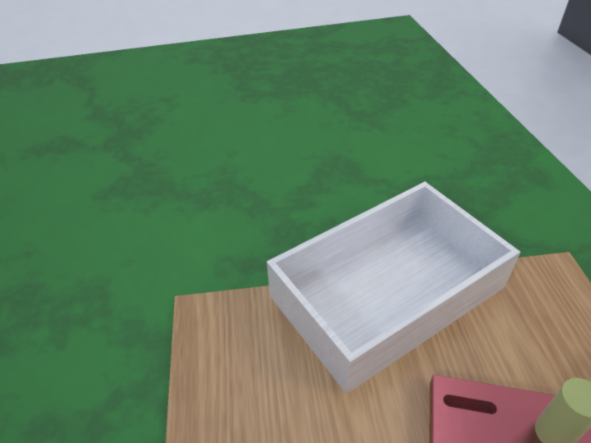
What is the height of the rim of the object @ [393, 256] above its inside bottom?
3 cm
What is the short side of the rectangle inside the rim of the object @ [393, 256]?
8 cm
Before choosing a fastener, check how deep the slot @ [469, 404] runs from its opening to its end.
1 cm
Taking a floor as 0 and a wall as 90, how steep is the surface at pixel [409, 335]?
90°
